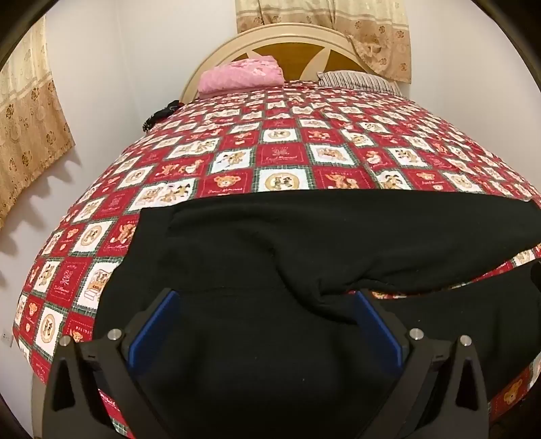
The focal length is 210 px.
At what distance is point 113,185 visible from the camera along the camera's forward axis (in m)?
0.409

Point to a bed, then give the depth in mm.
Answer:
(287, 158), 352 mm

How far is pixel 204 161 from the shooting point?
0.400m

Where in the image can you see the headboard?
[287, 34]

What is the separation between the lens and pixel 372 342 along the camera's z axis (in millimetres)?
79

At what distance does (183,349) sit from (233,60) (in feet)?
6.001

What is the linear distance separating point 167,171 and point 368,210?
0.392 metres

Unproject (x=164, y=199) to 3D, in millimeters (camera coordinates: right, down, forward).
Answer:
(-168, -52, 320)

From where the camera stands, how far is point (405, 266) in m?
0.161

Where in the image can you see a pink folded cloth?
[242, 74]

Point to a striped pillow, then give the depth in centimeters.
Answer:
[355, 80], 103.9 centimeters

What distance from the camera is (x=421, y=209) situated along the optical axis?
8.38 inches

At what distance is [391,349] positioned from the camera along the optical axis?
2.40 inches

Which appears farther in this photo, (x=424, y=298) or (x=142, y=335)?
(x=424, y=298)

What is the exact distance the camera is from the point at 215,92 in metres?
1.107

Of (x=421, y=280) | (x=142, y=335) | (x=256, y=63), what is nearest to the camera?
(x=142, y=335)

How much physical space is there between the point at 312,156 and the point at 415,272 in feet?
0.885

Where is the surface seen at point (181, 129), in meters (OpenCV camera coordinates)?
(-0.305, -0.371, 0.652)

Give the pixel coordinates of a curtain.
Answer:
(324, 24)

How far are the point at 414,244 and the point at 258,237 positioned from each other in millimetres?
170

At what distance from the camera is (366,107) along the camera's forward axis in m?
0.639

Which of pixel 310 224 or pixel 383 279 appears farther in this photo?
pixel 310 224
